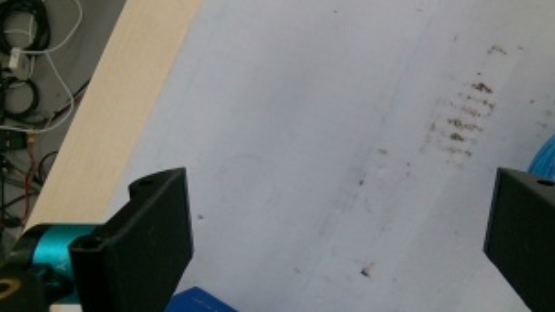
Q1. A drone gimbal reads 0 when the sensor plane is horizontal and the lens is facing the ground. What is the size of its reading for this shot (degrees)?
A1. 16

